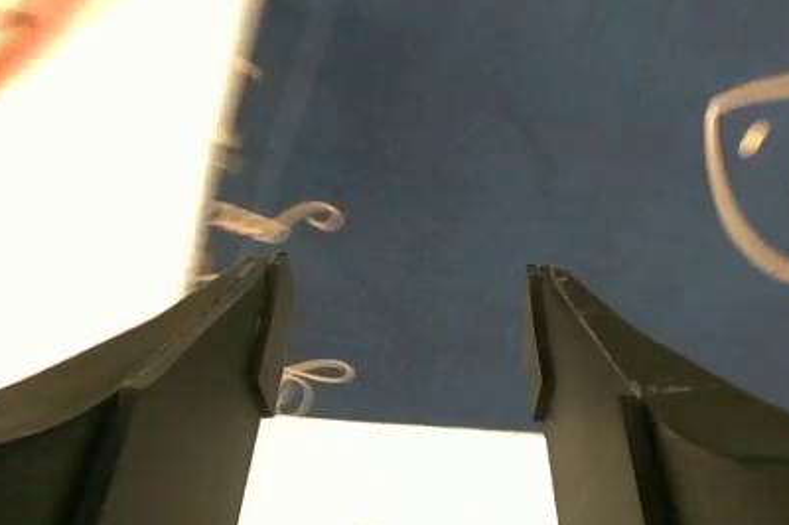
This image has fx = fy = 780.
Query: To get my fingers lined up with the blue placemat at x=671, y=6, which way and how far do I move sideways (millimetres)? Return JSON. Use signs: + is right.
Result: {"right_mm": 106}
Query: Tell me how much farther the gripper must advance to line up with the blue placemat. Give it in millimetres. Return JSON.
Result: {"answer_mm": 188}
